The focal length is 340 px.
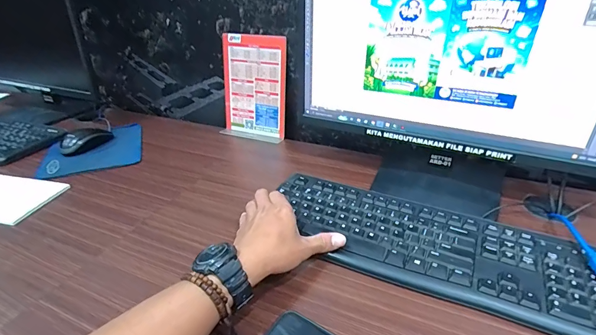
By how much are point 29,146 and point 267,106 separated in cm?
51.9

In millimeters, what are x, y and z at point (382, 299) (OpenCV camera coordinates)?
(94, 147, 379)

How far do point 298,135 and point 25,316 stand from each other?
21.52 inches

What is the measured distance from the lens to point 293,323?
33.6 cm

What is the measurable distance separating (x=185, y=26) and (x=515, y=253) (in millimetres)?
764

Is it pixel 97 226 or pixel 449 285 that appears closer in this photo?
pixel 449 285

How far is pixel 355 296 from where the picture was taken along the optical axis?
383 millimetres

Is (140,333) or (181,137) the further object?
(181,137)

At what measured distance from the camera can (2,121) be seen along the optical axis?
0.810 m

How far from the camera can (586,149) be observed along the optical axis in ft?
1.467

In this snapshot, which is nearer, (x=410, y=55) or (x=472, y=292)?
(x=472, y=292)

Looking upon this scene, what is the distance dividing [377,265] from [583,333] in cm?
20.0

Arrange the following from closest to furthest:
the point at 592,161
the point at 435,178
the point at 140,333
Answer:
1. the point at 140,333
2. the point at 592,161
3. the point at 435,178

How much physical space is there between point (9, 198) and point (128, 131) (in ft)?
0.854

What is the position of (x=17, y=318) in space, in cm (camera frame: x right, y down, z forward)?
(-30.1, 16.2, 36.5)

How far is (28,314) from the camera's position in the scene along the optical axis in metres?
0.375

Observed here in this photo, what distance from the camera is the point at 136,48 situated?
847 millimetres

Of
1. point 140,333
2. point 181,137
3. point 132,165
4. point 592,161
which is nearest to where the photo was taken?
point 140,333

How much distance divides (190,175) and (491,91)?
0.506 metres

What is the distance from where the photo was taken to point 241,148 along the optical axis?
74.6 cm

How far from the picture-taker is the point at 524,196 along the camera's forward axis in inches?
21.42

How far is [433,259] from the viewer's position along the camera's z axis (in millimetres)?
402

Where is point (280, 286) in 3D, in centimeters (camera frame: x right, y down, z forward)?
(-2.0, 13.8, 39.6)
